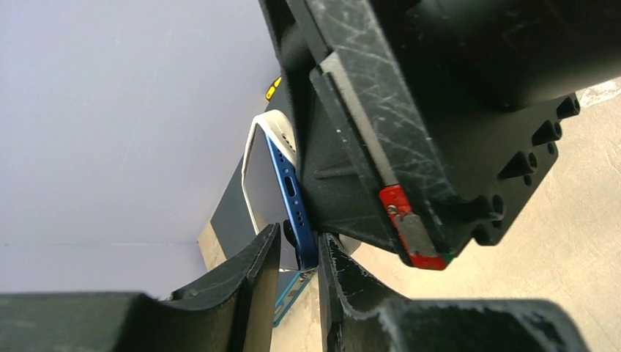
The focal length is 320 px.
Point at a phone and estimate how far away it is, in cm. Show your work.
Position in the image: (270, 187)
Edges: (258, 115), (290, 270)
Size in pixels = √((290 − 258)² + (270 − 115)²) = 158 px
Real size ≈ 7.1 cm
Distance = focal length × real size / size in pixels = 320 × 7.1 / 158 = 14.4 cm
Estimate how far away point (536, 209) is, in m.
0.33
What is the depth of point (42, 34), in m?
0.44
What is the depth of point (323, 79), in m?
0.06
